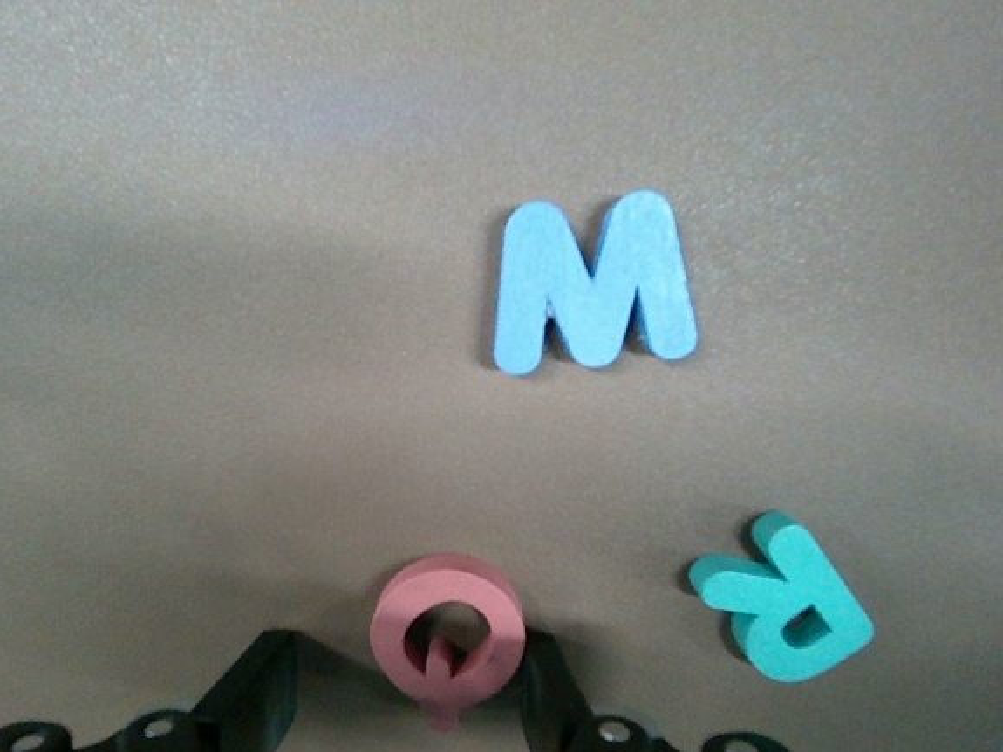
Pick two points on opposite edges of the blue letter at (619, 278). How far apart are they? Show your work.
Actual size ≈ 3.4 cm
Edge pixels: (501, 290), (684, 272)
Size in the image = sqrt((684 - 501)^2 + (290 - 272)^2) = 184 px
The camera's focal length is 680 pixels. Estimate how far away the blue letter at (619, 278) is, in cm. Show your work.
Depth = focal length * actual size / size in the image = 680 * 3.4 / 184 = 12.6 cm
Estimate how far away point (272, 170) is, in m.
0.128
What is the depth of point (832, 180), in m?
0.128
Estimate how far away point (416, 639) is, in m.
0.149
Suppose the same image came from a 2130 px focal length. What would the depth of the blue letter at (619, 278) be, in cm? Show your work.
Depth = focal length * actual size / size in the image = 2130 * 3.4 / 184 = 39.4 cm
